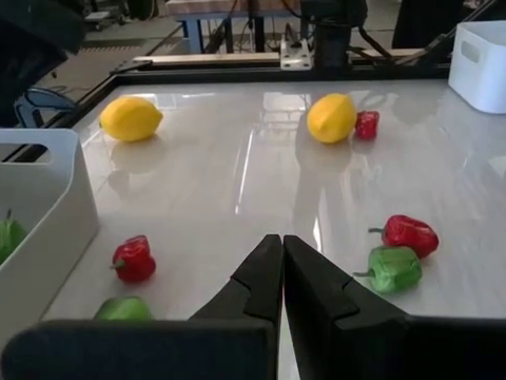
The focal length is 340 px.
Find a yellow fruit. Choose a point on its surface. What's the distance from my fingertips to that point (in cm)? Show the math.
Where the fingertips would meet: pixel (284, 252), depth: about 11.0 cm
Yellow fruit: pixel (130, 117), depth: about 39.1 cm
Forward = object depth - fingertip depth = 39.1 - 11.0 = 28.1 cm
Right of the fingertips: about -15.1 cm
Down from the fingertips: about -10.6 cm
Distance = sqrt(forward^2 + right^2 + down^2) = sqrt(28.1^2 + (-15.1)^2 + (-10.6)^2) = 33.6 cm
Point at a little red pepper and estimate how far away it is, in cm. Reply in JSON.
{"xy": [406, 231], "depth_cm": 23.6}
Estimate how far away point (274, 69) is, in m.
0.555
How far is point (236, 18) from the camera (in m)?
1.551
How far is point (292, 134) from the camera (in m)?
0.406
